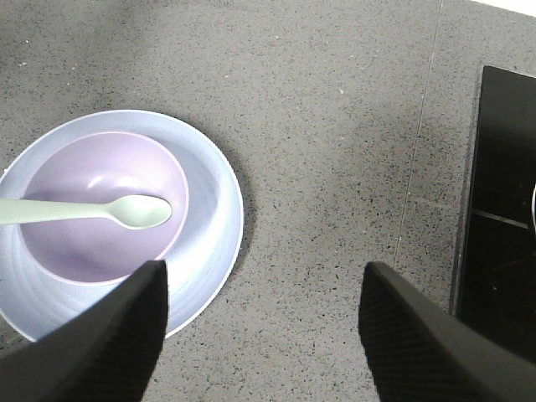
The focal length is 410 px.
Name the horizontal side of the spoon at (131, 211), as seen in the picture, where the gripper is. right
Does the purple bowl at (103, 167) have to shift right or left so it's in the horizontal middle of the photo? right
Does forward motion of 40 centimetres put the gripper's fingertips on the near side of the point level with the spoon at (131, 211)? nope
